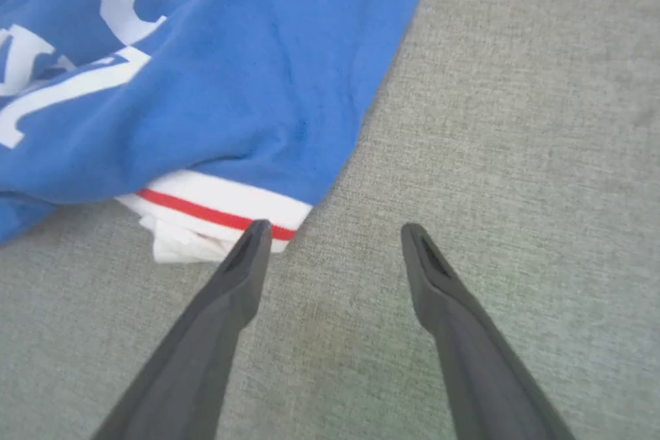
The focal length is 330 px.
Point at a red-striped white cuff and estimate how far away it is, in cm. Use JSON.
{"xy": [198, 208], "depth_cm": 11.3}
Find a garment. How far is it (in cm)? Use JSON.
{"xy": [156, 85], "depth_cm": 10.9}
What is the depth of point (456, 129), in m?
0.124
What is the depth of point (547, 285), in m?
0.107
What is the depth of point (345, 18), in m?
0.133
